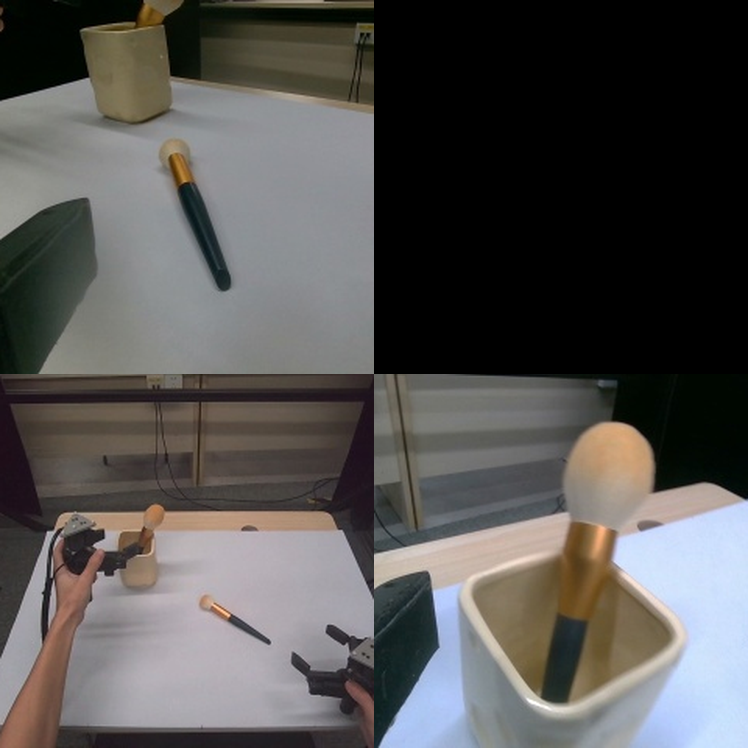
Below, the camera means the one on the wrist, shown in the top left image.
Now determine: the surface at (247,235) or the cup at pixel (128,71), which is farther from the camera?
cup at pixel (128,71)
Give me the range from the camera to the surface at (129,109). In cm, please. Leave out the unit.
42.5
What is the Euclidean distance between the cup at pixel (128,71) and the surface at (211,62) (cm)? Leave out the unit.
147.5
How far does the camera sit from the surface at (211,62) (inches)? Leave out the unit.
69.6
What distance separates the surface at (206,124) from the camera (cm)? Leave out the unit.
41.7
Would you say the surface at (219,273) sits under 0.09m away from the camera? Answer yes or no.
no
